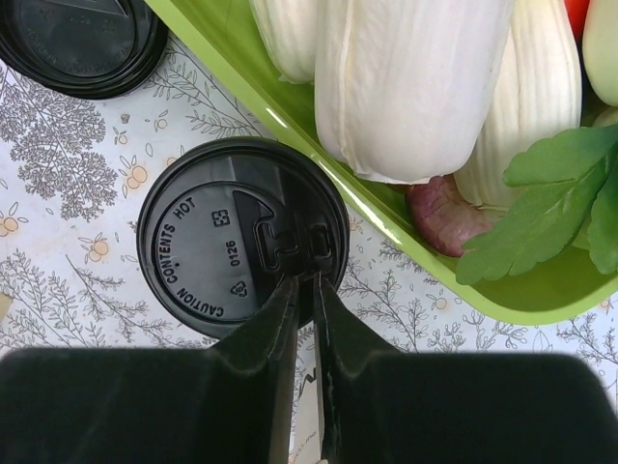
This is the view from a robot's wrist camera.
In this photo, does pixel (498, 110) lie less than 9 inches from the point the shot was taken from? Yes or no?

Yes.

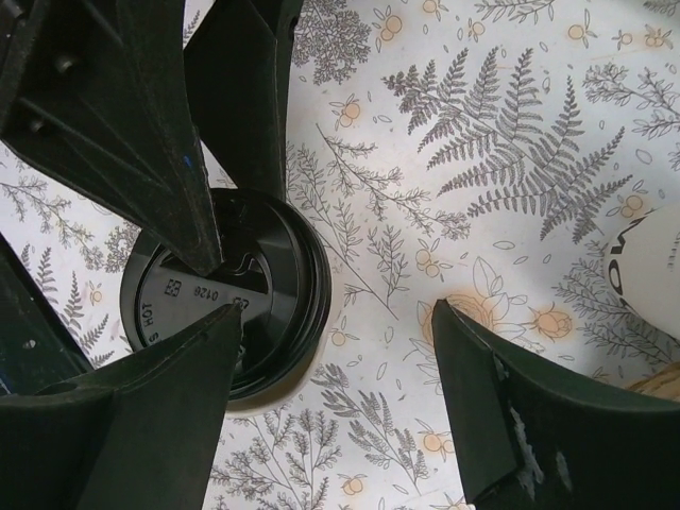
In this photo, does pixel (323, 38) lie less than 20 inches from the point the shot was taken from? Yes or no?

Yes.

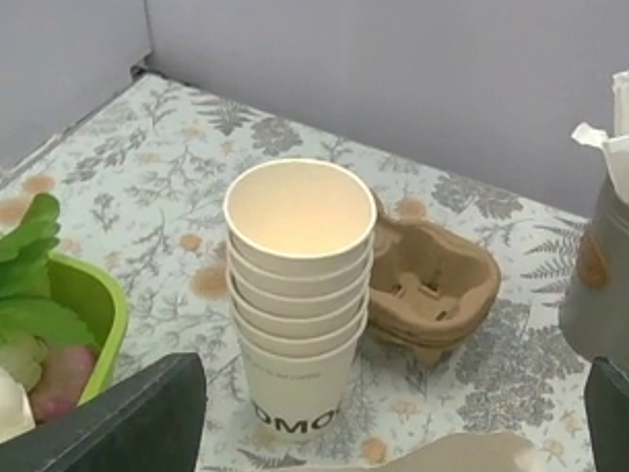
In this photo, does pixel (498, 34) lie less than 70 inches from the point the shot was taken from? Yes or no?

Yes.

